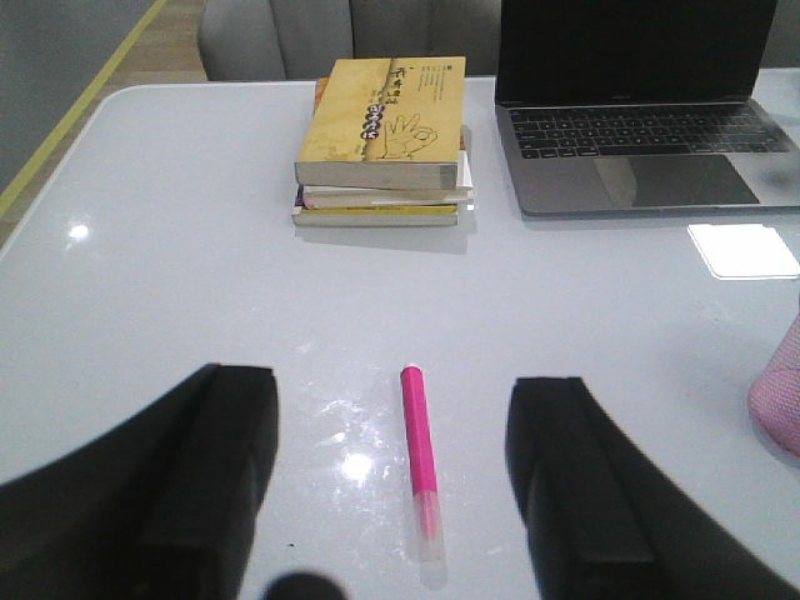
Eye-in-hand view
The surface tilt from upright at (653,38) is 8 deg.
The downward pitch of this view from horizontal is 46 deg.
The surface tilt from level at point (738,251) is 0 deg.
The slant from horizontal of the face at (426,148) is 3 deg.
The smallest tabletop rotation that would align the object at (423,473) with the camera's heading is 4 deg.
